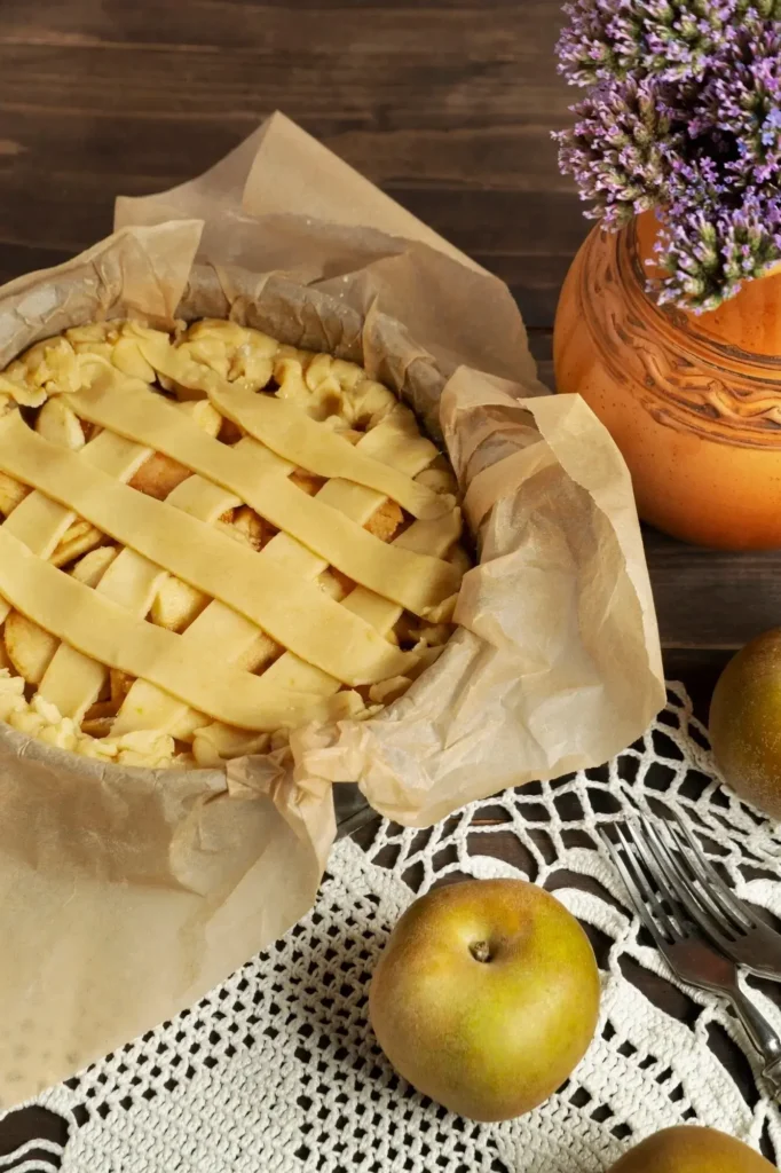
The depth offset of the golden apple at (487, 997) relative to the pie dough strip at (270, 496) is -8.9 centimeters.
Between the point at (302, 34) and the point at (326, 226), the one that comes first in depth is the point at (326, 226).
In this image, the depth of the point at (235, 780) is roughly 57.0 centimeters.
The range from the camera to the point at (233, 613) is 61.8 centimeters.
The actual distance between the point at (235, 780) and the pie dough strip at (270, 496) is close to 11.7 centimeters.
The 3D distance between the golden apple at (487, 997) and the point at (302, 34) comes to 47.0 centimeters.
